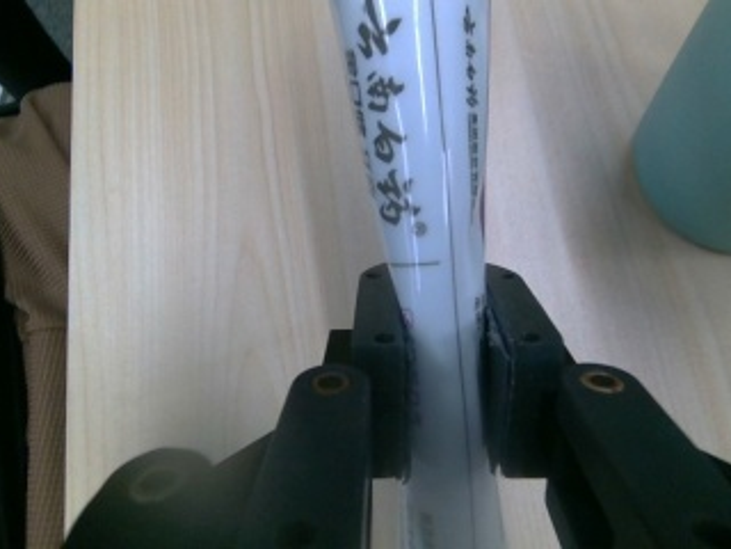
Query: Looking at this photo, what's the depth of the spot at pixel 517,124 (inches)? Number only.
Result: 7.4
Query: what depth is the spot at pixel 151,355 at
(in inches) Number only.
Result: 7.3
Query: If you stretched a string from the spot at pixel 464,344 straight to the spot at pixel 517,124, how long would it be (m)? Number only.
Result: 0.138
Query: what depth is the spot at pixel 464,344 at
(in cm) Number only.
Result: 7.7
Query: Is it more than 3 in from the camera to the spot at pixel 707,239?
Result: yes
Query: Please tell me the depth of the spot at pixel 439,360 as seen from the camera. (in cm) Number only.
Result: 7.8
